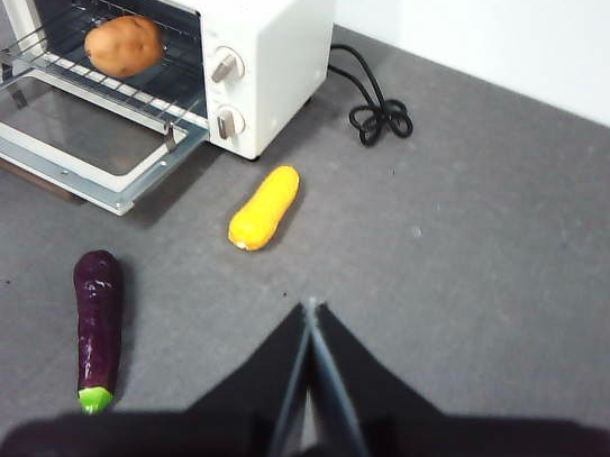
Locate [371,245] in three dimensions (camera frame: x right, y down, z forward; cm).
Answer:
(7.7, 1.9, 58.3)

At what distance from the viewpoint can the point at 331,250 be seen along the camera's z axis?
0.574 metres

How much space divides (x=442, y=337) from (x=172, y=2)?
1.421ft

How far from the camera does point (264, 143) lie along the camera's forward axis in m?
0.619

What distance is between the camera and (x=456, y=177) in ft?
2.176

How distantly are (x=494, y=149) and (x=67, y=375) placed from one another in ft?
1.927

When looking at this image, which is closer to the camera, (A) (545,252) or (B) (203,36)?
(B) (203,36)

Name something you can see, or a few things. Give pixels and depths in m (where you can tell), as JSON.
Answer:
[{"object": "orange-brown potato", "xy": [124, 47], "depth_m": 0.561}, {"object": "table", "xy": [486, 220], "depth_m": 0.621}, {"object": "small yellow-orange fruit", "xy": [264, 208], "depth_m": 0.558}, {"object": "cream-white oven", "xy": [271, 17], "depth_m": 0.494}, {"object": "purple eggplant", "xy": [98, 326], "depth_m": 0.461}, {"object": "black cord", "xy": [373, 106]}]

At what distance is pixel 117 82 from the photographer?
63.7 cm

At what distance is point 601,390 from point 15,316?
22.56 inches

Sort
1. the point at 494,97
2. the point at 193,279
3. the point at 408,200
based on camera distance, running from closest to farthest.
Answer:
the point at 193,279
the point at 408,200
the point at 494,97

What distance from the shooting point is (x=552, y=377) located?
1.645ft

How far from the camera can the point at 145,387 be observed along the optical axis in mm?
464

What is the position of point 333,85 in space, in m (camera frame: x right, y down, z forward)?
(0.043, -0.217, 0.763)

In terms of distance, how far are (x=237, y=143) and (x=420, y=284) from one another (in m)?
0.269

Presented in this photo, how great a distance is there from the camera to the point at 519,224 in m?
0.621

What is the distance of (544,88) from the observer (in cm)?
77.0

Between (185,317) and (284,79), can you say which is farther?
(284,79)
